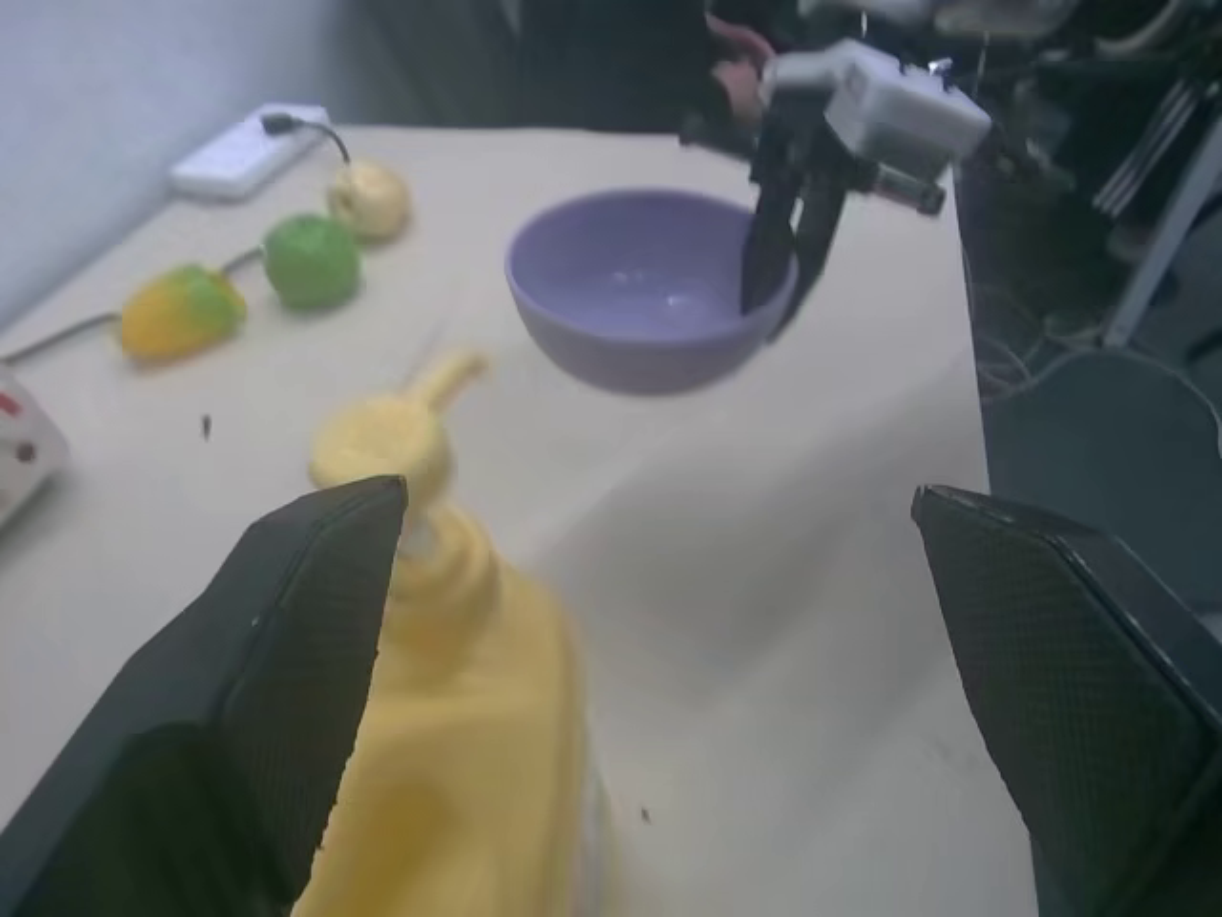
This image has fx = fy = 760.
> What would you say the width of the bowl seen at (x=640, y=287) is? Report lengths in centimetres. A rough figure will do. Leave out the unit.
12
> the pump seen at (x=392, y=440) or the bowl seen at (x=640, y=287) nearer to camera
pump
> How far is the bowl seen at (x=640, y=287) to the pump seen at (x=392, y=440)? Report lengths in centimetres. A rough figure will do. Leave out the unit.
23
